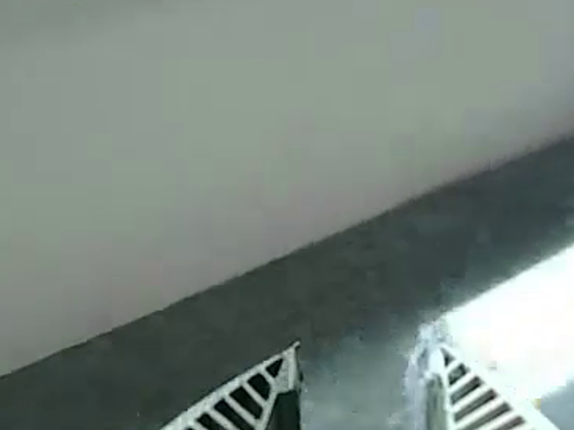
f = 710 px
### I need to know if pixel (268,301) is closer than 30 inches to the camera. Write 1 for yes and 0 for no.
1

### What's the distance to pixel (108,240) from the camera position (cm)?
I'd say 43.0 centimeters.

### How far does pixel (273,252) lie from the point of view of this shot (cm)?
51.3 centimeters, roughly.

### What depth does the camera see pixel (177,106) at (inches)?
The depth is 15.8 inches.

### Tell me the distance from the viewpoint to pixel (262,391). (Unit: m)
0.125 meters.

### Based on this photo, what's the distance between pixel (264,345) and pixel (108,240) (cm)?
About 11.7 centimeters apart.

